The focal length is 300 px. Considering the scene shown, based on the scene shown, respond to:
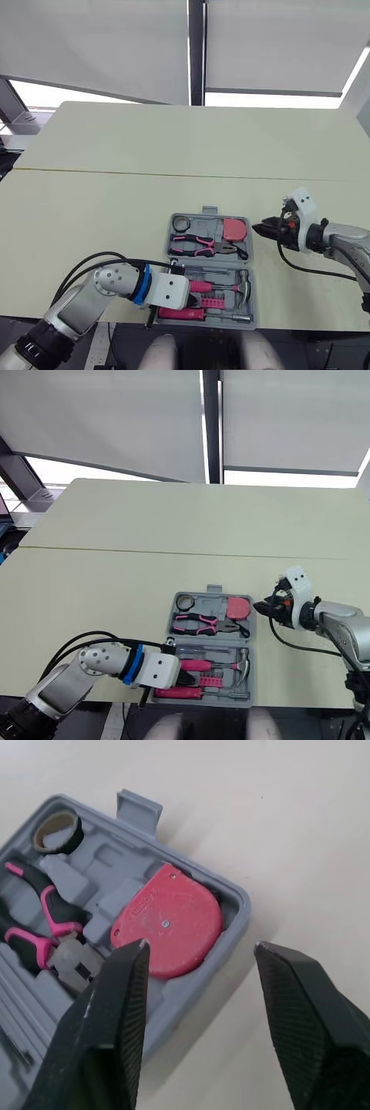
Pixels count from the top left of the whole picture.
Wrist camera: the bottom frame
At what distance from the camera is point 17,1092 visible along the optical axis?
16.2cm

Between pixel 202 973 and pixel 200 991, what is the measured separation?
0.033 ft

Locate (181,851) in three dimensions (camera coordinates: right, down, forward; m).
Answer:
(-0.003, -0.049, 0.203)

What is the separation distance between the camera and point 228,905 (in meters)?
0.164

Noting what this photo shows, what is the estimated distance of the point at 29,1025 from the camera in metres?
0.174

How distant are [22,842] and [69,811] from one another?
4.5cm

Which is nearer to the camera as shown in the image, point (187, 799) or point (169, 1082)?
point (169, 1082)

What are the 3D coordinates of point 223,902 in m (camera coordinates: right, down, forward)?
(0.021, -0.012, 0.167)

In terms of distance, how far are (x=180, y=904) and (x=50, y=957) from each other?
8.7cm

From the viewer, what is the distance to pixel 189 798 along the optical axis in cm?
22.0

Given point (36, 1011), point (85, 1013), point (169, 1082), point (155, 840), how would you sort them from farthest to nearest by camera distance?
point (155, 840) → point (36, 1011) → point (169, 1082) → point (85, 1013)

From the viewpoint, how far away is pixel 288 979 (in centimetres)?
7.5

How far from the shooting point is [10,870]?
0.762 ft

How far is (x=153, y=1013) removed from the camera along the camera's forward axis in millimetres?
153

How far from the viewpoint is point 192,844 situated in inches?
7.97

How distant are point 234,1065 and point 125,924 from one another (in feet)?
0.309
